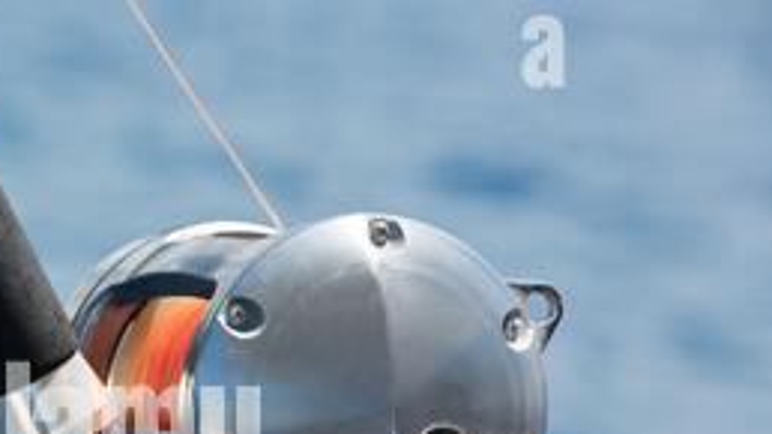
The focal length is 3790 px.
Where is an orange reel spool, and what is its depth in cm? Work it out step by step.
Pixel: (151, 360)
Edge pixels: (130, 423), (172, 297)
Size in the image = √((172 - 130)² + (423 - 297)²) = 133 px
Actual size ≈ 3.1 cm
Distance from the camera = focal length × actual size / size in the image = 3790 × 3.1 / 133 = 88.3 cm
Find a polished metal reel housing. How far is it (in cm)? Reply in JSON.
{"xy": [330, 396], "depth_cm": 83.5}
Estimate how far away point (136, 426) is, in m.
0.871
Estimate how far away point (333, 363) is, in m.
0.838
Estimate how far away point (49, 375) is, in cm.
85.8
